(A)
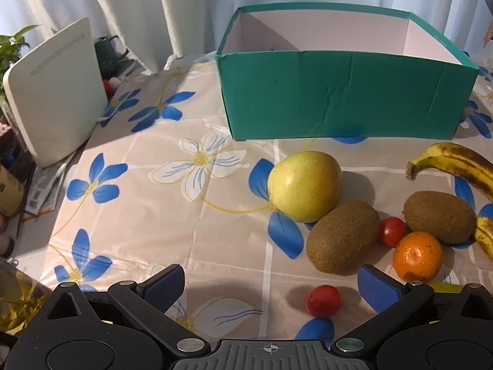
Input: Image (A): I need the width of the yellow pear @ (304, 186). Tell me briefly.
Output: 61 millimeters
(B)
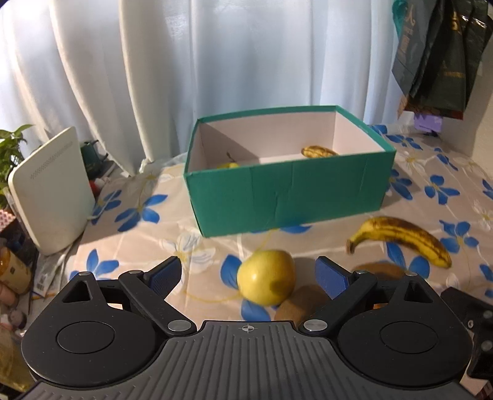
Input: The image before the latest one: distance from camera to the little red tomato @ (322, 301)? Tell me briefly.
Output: Approximately 183 millimeters.
